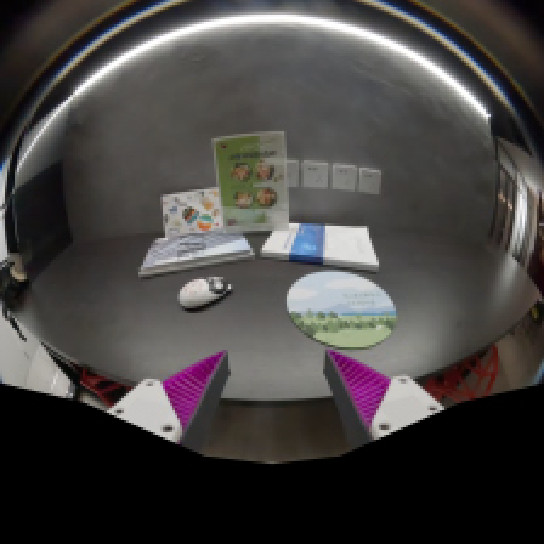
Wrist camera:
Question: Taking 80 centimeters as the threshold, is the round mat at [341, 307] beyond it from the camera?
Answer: no

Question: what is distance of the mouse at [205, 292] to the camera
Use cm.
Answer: approximately 37 centimeters

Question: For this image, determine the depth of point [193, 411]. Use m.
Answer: approximately 0.08 meters

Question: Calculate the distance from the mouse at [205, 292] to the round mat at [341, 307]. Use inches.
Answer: approximately 10 inches

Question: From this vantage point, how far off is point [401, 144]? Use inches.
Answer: approximately 23 inches

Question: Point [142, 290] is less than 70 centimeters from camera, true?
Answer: yes

